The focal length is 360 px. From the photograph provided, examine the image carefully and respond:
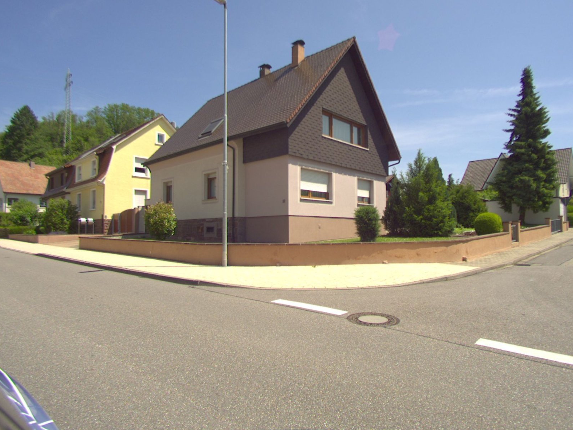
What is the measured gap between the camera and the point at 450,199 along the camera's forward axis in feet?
55.8

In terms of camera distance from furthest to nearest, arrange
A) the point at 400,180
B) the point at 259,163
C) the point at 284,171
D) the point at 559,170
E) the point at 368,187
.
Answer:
1. the point at 559,170
2. the point at 368,187
3. the point at 400,180
4. the point at 259,163
5. the point at 284,171

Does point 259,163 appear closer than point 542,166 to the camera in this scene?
Yes

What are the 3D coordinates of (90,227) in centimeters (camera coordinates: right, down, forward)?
(-1600, 99, 2982)

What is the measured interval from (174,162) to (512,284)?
17.1 meters

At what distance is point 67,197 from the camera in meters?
34.5

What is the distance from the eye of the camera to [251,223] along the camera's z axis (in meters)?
16.1

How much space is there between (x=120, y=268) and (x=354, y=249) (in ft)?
23.6

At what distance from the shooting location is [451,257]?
1144 cm

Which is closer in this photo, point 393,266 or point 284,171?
point 393,266

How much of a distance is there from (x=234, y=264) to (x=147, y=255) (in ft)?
16.4

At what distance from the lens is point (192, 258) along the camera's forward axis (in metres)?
12.0

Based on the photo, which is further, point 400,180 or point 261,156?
point 400,180

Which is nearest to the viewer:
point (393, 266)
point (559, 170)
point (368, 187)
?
point (393, 266)

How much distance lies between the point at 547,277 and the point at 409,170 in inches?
375

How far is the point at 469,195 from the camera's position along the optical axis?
23.4 m

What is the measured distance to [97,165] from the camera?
29.1m

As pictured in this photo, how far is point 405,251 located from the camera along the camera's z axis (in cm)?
1082

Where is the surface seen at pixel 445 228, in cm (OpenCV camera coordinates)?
(724, 62, 1599)

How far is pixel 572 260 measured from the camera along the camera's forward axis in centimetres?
1233

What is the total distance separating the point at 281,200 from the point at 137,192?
63.0ft

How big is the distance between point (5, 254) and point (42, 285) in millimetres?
13253

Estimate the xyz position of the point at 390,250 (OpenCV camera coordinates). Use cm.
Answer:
(315, 105, 1072)
